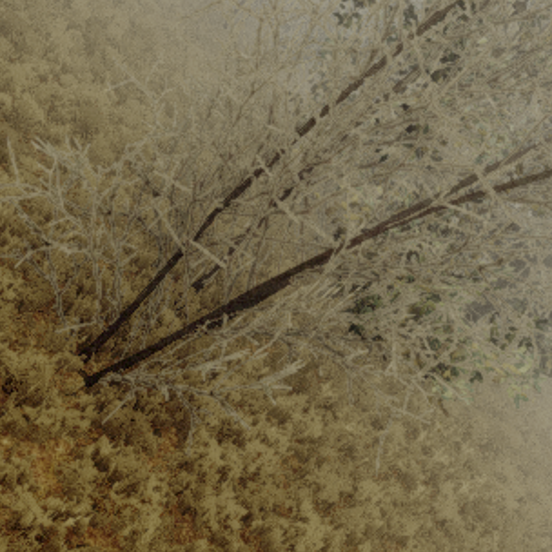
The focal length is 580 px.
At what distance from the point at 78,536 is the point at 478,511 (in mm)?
7669

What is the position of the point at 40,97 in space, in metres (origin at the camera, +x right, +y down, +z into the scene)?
(-3.80, -2.89, 9.65)

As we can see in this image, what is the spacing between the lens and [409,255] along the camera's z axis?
9082 millimetres

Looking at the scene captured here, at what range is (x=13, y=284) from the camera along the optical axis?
276 inches

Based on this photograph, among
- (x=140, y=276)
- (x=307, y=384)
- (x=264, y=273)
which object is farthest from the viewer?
(x=264, y=273)

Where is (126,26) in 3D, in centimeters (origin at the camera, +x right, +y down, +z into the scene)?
(-351, -587, 1400)

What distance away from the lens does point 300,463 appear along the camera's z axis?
8.49 metres

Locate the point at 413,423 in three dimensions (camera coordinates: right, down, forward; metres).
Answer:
(2.60, 2.80, 10.80)

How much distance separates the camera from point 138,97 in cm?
1257

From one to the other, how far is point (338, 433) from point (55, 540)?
4.52 m

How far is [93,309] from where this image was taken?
24.1 feet

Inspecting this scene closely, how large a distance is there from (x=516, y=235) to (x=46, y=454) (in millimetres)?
5170

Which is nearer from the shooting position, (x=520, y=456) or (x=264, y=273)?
(x=264, y=273)

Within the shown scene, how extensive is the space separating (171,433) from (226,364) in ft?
4.40

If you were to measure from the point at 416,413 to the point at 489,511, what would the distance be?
7.06ft

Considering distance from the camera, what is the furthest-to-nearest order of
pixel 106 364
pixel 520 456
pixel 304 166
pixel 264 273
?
pixel 520 456
pixel 264 273
pixel 106 364
pixel 304 166

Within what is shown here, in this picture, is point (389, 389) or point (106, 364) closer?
point (106, 364)

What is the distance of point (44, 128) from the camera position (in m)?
9.20

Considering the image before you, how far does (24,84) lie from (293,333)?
5.87 meters

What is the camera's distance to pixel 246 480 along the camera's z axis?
24.6 feet

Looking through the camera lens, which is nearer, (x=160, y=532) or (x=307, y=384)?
(x=160, y=532)

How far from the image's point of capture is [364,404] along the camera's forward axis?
34.3ft

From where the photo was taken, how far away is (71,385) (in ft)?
22.1
